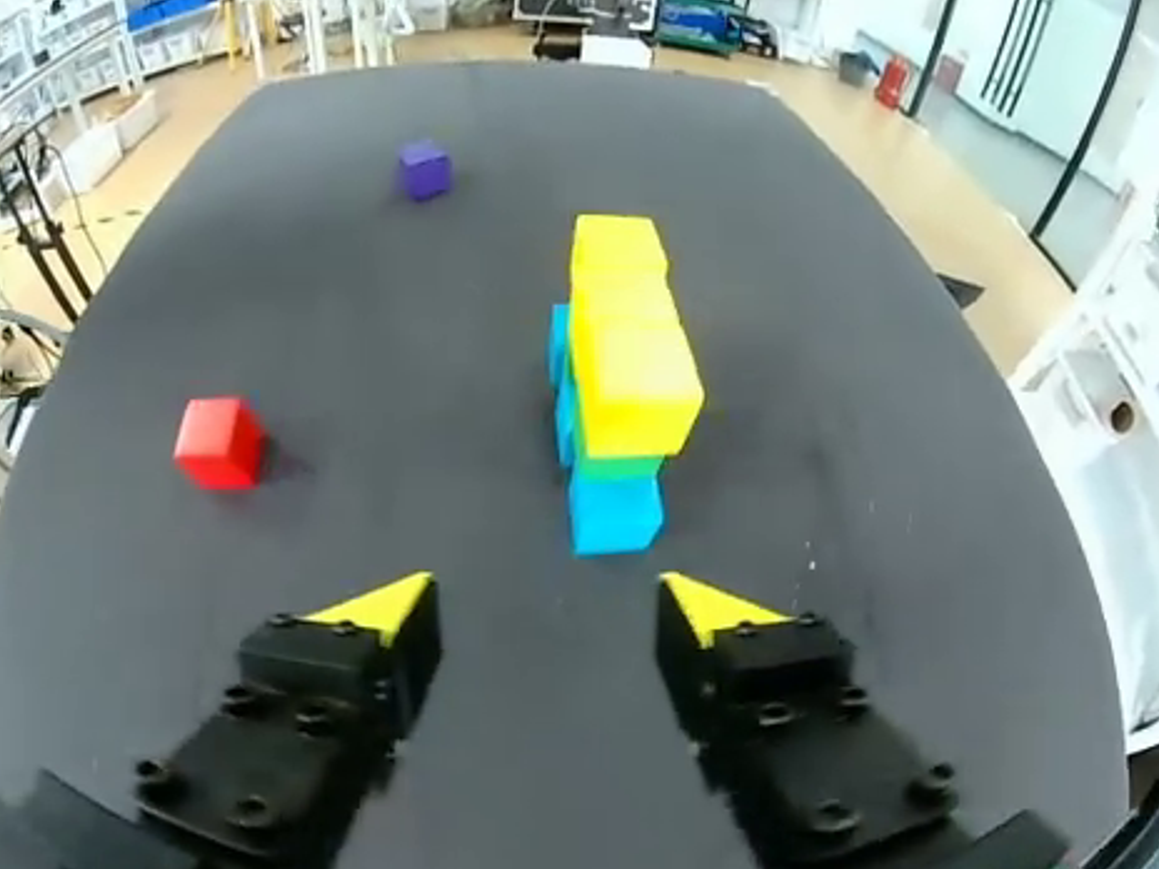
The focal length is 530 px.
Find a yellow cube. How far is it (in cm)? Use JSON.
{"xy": [640, 395], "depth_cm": 14.7}
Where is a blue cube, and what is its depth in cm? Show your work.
Pixel: (618, 515)
Endpoints: (570, 515), (663, 515)
Size in pixels = 663 - 570 = 93 px
Real size ≈ 3.4 cm
Depth = focal length · real size / size in pixels = 530 · 3.4 / 93 = 19.4 cm
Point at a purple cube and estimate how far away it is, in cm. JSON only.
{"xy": [425, 161], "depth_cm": 33.2}
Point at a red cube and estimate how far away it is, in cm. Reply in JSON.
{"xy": [218, 435], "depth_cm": 18.7}
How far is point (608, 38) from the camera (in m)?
2.075
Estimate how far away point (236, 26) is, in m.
2.611
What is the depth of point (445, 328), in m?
0.275
